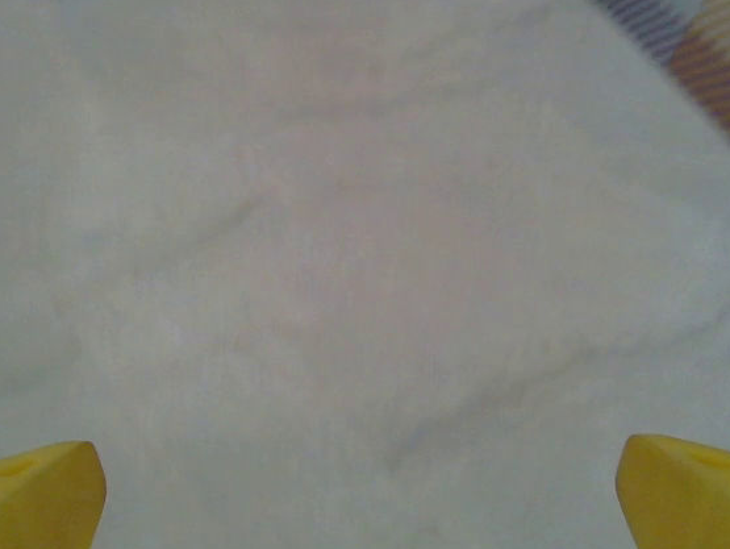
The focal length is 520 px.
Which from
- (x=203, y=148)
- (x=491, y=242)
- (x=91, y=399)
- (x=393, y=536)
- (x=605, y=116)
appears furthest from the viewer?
(x=605, y=116)

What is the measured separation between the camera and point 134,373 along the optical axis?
180 mm

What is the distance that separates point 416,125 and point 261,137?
80 mm

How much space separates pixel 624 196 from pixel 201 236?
19.2 cm

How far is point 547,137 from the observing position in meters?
0.266

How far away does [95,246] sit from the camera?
0.699ft

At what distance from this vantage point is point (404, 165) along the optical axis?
0.250m

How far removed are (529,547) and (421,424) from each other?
1.85 inches

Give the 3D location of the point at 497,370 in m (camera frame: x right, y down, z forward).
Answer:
(0.047, 0.034, 0.186)

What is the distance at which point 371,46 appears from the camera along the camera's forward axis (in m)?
0.311

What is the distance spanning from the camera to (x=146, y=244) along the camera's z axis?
8.45 inches

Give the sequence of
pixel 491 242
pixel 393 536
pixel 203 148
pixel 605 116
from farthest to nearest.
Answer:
pixel 605 116, pixel 203 148, pixel 491 242, pixel 393 536

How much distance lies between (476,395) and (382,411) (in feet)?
0.110

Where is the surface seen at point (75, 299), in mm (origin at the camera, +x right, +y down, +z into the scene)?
(-113, 10, 197)

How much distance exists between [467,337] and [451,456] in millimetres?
45

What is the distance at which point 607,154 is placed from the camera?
25.9 cm

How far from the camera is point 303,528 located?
0.153 meters

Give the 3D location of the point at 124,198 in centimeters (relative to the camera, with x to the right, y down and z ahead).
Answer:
(-10.9, -3.5, 23.0)

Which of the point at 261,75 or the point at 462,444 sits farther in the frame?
the point at 261,75

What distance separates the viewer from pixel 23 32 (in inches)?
12.26

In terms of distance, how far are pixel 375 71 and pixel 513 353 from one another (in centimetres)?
18.6

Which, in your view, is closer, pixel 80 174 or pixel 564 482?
pixel 564 482

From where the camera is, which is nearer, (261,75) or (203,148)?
(203,148)
